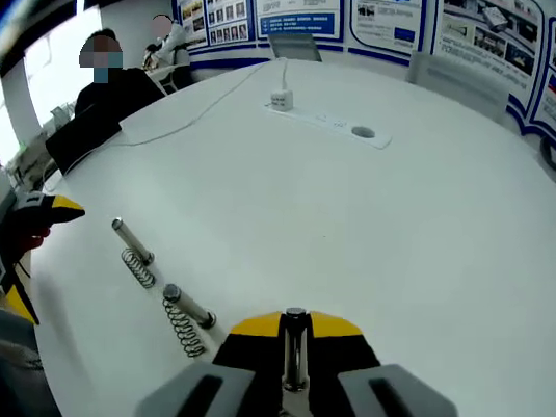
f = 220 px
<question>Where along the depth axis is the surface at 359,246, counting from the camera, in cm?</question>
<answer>18.4</answer>
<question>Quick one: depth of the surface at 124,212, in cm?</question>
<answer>24.1</answer>
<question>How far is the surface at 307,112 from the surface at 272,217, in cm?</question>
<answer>26.5</answer>
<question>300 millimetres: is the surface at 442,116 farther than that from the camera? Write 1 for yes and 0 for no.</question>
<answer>1</answer>
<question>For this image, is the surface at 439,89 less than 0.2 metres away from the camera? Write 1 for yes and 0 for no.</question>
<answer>0</answer>
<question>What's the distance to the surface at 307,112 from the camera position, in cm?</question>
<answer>38.9</answer>
